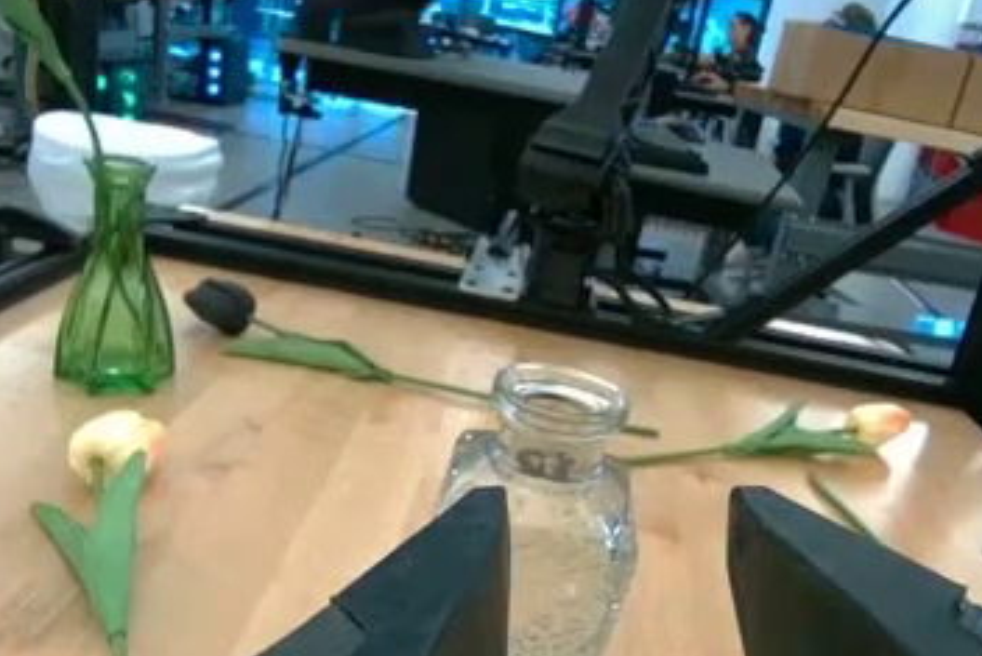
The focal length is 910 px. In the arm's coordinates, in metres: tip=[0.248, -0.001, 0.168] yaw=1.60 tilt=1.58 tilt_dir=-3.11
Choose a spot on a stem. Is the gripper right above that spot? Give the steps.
Stem: at (118, 637)
Where the gripper would land: below the image
Error right in the image ≈ -0.137 m
Error up in the image ≈ 0.180 m
Image right, in the arm's axes = (cos(yaw), sin(yaw)) = (cos(1.60), sin(1.60)) = (-0.029, 1.000)
Image up, in the arm's axes = (-sin(yaw), cos(yaw)) = (-1.000, -0.029)
Move = error right × image right + error up × image up = -0.137 × (-0.029, 1.000) + 0.180 × (-1.000, -0.029) = (-0.176, -0.142) m
New position = tip + move = (0.248, -0.001) + (-0.176, -0.142) = (0.072, -0.143) m
Distance to move = √((-0.176)² + (-0.142)²) = 0.226 m
Lined up (within 0.02 m)? 0.226 ≥ 0.02, so no
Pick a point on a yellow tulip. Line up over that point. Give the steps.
Yellow tulip: at (118, 434)
Where the gripper would land: below the image
Error right in the image ≈ -0.183 m
Error up in the image ≈ 0.285 m
Image right, in the arm's axes = (cos(yaw), sin(yaw)) = (cos(1.60), sin(1.60)) = (-0.029, 1.000)
Image up, in the arm's axes = (-sin(yaw), cos(yaw)) = (-1.000, -0.029)
Move = error right × image right + error up × image up = -0.183 × (-0.029, 1.000) + 0.285 × (-1.000, -0.029) = (-0.280, -0.191) m
New position = tip + move = (0.248, -0.001) + (-0.280, -0.191) = (-0.032, -0.192) m
Distance to move = √((-0.280)² + (-0.191)²) = 0.339 m
Lined up already (within 0.02 m)? 0.339 ≥ 0.02, so no
